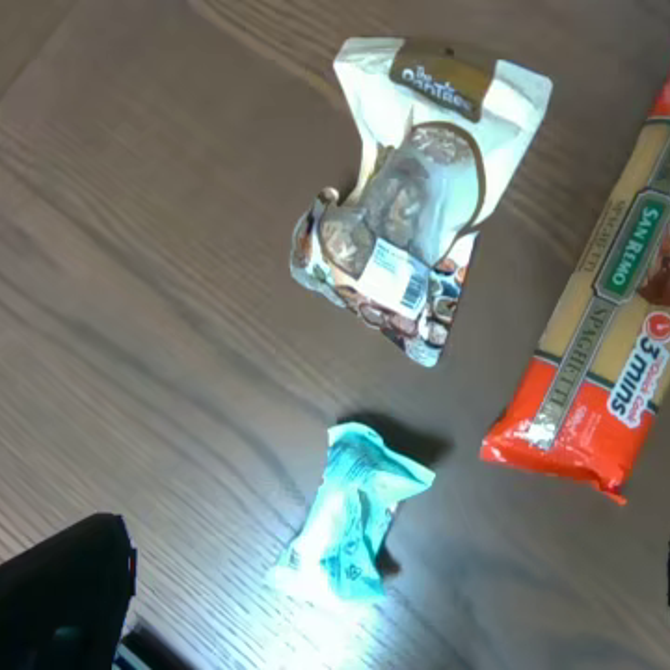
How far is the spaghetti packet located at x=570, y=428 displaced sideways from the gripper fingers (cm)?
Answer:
right: 10.8
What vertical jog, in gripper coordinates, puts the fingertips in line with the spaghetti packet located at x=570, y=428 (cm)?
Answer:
down: 14.8
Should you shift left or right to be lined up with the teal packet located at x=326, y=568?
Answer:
left
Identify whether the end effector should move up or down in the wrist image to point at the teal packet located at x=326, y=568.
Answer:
down
